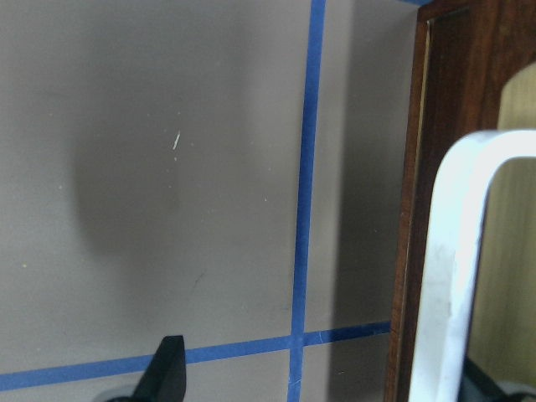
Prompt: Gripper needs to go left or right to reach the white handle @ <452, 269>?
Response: Right.

